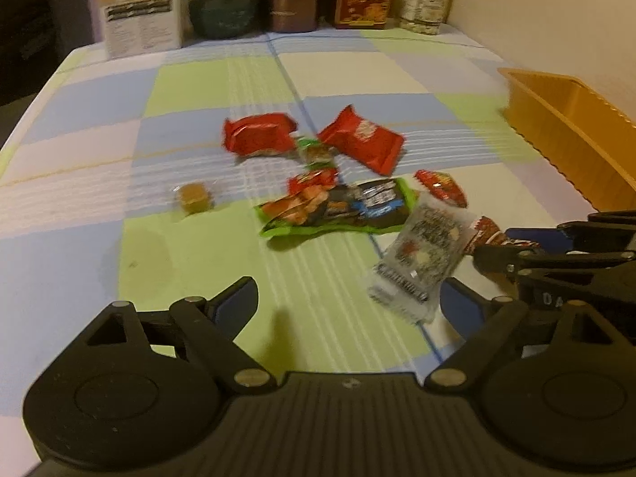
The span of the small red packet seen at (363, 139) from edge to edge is 0.03 meters.
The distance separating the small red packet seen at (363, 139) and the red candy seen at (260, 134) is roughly 0.09 meters.
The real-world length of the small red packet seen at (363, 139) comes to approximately 0.06 meters.
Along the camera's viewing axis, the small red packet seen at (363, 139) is 0.28 meters out.
